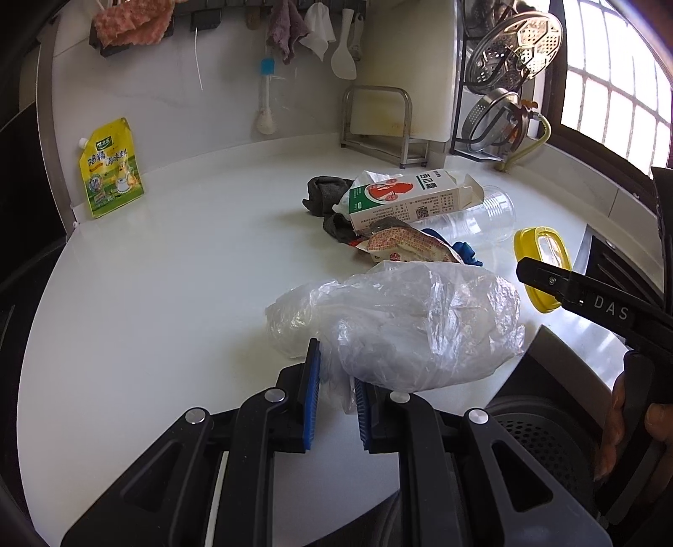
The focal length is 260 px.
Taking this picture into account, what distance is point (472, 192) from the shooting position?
0.649ft

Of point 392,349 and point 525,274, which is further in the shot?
point 525,274

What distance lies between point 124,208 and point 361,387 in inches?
20.35

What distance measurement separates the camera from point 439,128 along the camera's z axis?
37.4 centimetres

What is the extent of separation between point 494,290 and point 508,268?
6.94 inches

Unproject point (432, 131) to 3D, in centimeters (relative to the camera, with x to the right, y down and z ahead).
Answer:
(17.2, -27.2, 38.7)

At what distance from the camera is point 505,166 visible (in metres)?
0.580

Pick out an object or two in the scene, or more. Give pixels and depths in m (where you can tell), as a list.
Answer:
- dark cloth (324,193): 0.259 m
- crumpled clear plastic bag (404,324)
- white worktop (168,273): 0.211 m
- yellow-green seasoning pouch (111,168)

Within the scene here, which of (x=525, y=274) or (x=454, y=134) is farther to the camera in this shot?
(x=454, y=134)

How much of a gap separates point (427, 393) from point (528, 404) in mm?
147

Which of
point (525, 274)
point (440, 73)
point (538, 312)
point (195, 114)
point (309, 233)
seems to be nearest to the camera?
point (525, 274)

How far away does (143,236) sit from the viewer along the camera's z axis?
0.872ft

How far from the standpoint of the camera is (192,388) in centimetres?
13.2

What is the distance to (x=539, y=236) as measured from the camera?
0.499 ft

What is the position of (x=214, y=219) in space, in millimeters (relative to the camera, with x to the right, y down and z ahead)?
(-153, -78, 291)

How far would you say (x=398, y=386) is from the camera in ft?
0.261

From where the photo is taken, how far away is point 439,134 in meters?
0.380

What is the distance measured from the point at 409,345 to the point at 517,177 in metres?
0.775
